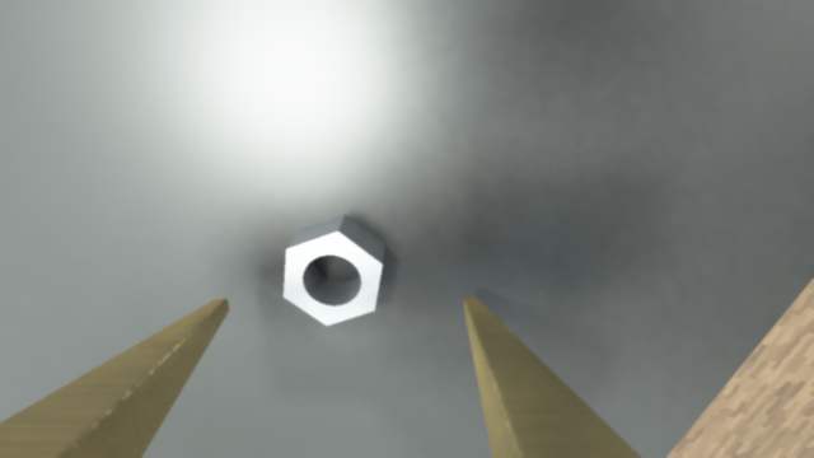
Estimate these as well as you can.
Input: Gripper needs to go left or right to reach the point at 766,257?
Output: right
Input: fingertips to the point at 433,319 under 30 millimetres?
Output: no
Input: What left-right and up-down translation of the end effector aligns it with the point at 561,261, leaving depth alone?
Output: 79 millimetres right, 7 millimetres up
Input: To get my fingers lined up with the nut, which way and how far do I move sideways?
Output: 10 millimetres left
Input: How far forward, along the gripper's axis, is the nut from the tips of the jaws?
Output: 12 millimetres
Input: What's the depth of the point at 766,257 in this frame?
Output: 157 millimetres
